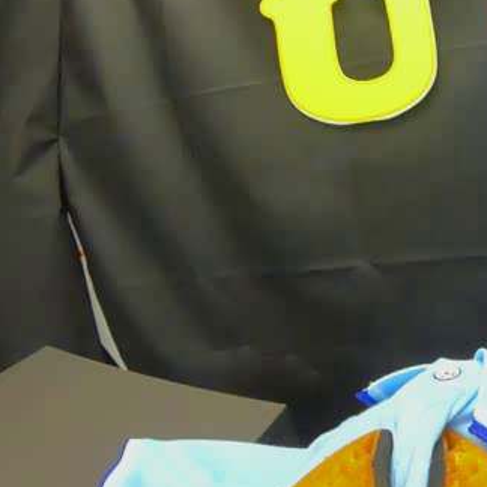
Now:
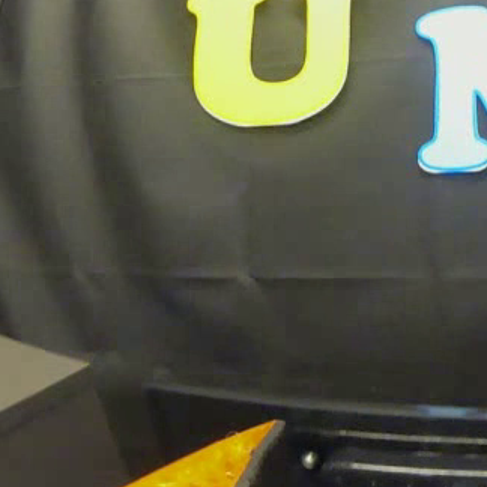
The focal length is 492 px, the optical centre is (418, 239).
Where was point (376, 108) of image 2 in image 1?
[471, 96]
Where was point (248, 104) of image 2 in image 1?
[345, 102]
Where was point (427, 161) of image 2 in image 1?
out of view
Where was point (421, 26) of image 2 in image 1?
out of view
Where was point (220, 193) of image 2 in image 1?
[332, 189]
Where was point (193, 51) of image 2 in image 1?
[277, 56]
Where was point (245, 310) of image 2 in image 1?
[371, 293]
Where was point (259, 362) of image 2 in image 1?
[388, 339]
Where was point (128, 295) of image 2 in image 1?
[257, 290]
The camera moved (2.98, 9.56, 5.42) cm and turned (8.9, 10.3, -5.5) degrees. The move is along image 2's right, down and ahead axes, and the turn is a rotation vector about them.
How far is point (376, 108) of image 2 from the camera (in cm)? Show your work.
Match in image 1: (471, 96)
Lens distortion: too large to triangulate
Depth ≈ 73.6 cm
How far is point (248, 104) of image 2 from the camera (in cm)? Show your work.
Match in image 1: (345, 102)
Lens distortion: too large to triangulate
Depth ≈ 75.0 cm
